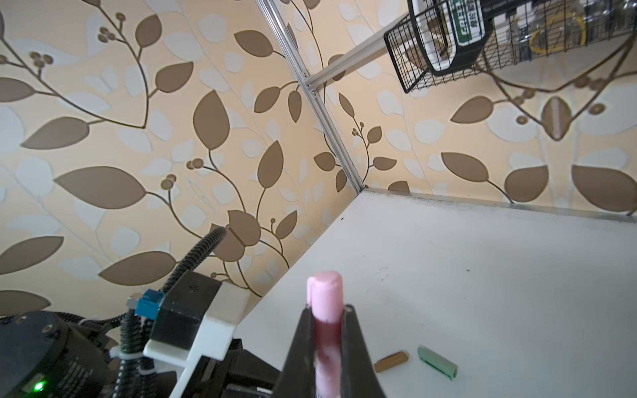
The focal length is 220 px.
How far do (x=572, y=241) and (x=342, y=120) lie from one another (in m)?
0.626

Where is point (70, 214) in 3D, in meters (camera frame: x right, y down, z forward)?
(-0.582, 0.045, 0.506)

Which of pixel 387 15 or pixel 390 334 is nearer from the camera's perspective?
pixel 390 334

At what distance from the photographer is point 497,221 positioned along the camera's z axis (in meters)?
0.483

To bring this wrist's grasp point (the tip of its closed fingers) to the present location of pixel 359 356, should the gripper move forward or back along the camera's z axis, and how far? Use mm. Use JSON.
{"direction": "back", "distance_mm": 29}

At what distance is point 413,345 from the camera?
0.383m

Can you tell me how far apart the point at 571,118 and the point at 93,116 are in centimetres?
94.9

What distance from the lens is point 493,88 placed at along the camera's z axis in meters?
0.412

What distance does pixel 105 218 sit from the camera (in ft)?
1.763

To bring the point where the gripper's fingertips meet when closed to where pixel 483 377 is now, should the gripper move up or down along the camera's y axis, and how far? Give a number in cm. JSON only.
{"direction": "down", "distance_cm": 19.1}

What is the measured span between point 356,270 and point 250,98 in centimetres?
57.5

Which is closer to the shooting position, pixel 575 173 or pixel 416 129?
pixel 575 173

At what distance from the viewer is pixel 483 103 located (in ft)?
1.440

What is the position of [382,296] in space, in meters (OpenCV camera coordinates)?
(0.122, 0.210, 0.486)

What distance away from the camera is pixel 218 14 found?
0.630 m

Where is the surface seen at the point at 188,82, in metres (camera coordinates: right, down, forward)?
(-0.376, -0.281, 0.604)

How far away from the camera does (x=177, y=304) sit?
128 millimetres

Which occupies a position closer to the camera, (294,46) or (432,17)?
(432,17)

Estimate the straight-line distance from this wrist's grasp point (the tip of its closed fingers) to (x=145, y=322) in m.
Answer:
0.130

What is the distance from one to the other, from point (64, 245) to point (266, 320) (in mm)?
491

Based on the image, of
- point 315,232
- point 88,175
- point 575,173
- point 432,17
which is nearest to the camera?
point 432,17

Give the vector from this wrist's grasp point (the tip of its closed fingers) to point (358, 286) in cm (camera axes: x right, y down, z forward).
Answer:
(7.8, 16.0, 44.6)

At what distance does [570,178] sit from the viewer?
41.1 cm

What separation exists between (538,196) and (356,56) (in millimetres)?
499

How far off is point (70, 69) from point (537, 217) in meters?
1.026

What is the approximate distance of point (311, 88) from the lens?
76.6cm

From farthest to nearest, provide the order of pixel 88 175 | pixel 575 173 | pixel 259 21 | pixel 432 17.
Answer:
pixel 259 21, pixel 88 175, pixel 575 173, pixel 432 17
